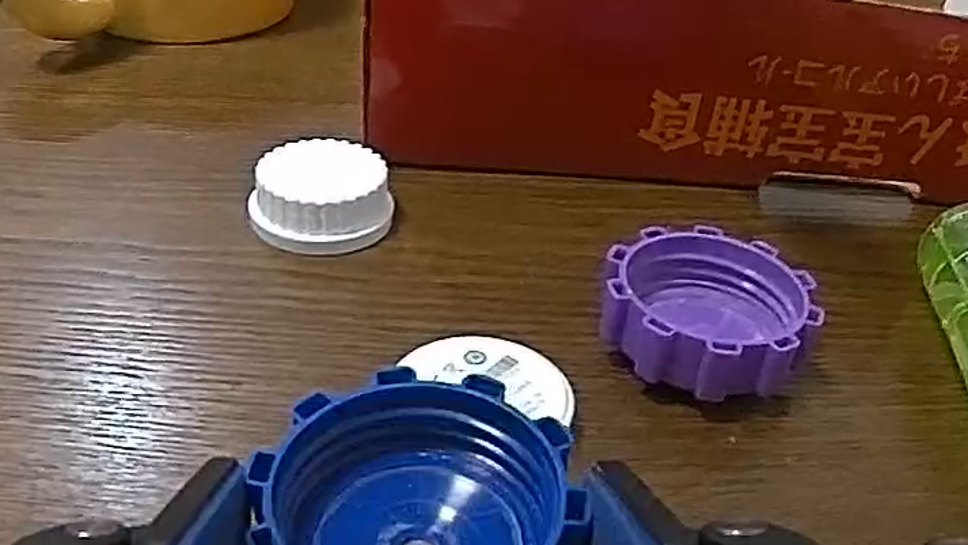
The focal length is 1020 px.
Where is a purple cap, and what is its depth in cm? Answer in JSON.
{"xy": [736, 332], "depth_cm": 23.7}
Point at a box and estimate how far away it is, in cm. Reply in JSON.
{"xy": [940, 67], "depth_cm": 29.2}
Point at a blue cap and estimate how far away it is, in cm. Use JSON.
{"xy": [420, 515], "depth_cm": 15.9}
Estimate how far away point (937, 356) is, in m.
0.250
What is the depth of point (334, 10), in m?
0.446
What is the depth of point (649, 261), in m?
0.254
